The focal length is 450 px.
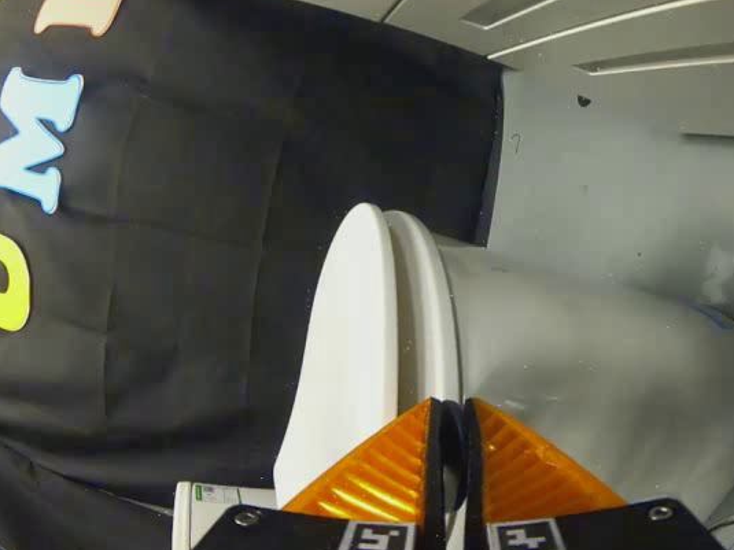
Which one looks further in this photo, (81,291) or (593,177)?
(81,291)

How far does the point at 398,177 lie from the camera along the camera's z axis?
1134 mm

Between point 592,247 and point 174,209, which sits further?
point 174,209

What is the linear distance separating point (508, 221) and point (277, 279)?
1.901ft

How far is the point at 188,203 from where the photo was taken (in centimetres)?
99.7

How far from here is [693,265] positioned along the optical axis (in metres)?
0.516

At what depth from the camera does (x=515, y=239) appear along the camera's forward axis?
985 millimetres

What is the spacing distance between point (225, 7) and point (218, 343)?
953 mm

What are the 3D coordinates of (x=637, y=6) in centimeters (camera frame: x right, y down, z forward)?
(15.0, -17.6, 17.9)

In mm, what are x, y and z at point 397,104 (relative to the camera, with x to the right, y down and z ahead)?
(67, -502, 1087)

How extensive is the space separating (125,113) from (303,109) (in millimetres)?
451

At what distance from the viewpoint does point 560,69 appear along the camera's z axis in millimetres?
367

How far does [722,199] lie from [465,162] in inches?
31.00

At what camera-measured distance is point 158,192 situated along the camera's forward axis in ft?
3.184

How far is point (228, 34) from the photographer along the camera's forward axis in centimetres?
92.3

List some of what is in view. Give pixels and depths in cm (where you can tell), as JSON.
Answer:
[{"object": "black cloth wall", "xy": [177, 253], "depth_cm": 101.1}, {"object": "seat", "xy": [423, 306]}, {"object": "bowl", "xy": [615, 375]}]

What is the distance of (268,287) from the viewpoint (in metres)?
1.092
